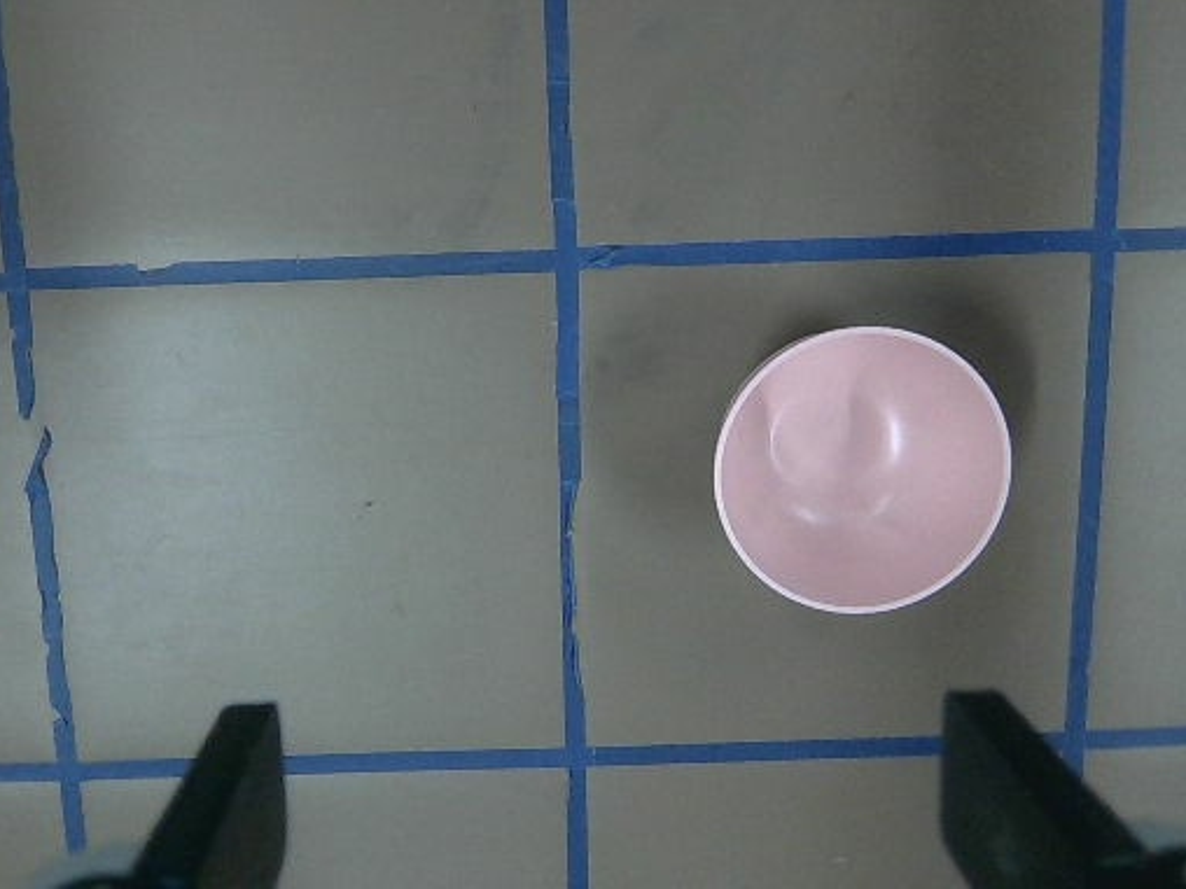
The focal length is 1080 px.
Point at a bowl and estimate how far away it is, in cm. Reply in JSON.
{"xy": [864, 456], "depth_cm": 48.2}
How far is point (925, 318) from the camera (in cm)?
47.7
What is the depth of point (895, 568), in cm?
46.1
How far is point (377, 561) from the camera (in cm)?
49.5
